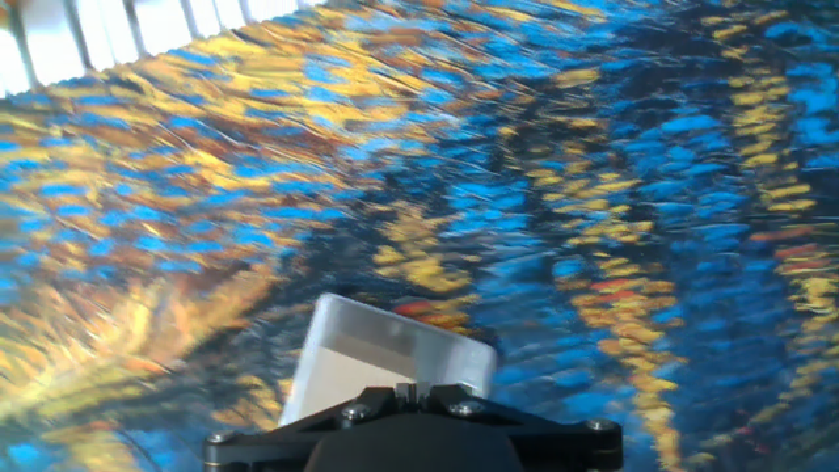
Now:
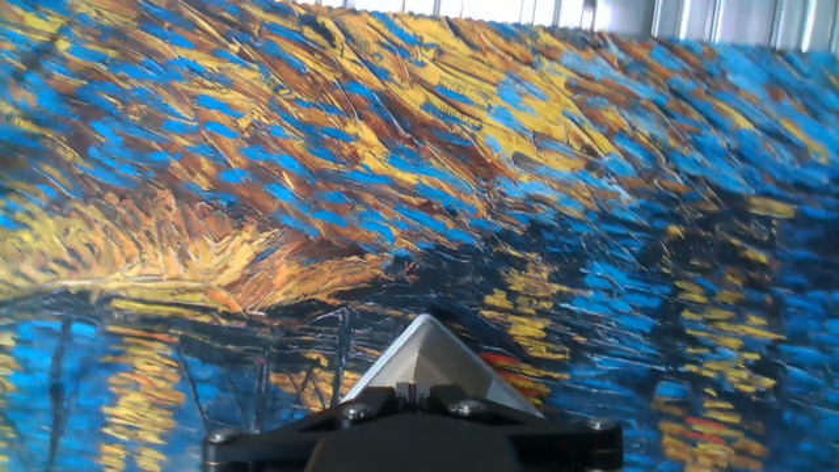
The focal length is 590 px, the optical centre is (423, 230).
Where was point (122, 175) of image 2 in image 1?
[2, 290]
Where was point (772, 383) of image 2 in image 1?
[649, 224]
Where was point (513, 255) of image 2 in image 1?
[382, 210]
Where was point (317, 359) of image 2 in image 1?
[250, 381]
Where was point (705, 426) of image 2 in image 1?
[611, 286]
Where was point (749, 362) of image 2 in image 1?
[620, 215]
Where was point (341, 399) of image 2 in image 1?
[287, 407]
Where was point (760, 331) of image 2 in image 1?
[616, 183]
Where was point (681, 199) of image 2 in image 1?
[499, 103]
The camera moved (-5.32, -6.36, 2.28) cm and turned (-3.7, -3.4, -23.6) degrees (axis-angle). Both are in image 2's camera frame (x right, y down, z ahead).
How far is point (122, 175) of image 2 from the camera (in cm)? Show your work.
Match in image 1: (2, 290)
Lens distortion: small
Without the rotation = (2, 290) rotated by (3.7, 3.4, 23.6) degrees = (68, 91)
Parallax in y = 91 − 175 = -84 px
Pixels from centre = 91 − 230 = -139 px
Depth = (focal length × move down − pixels from centre × move ahead) / parallax = (590 × (-6.36) − (-139) × 2.28) / (-84) = (-3752.4 − (-316.92)) / (-84) = -3435.48 / (-84) = 40.9 cm
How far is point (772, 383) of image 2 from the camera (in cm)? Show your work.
Match in image 1: (649, 224)
Lens distortion: small
Without the rotation = (649, 224) rotated by (3.7, 3.4, 23.6) degrees = (679, 287)
Parallax in y = 287 − 383 = -96 px
Pixels from centre = 287 − 230 = 57 px
Depth = (focal length × move down − pixels from centre × move ahead) / parallax = (590 × (-6.36) − 57 × 2.28) / (-96) = (-3752.4 − 129.96) / (-96) = -3882.36 / (-96) = 40.4 cm
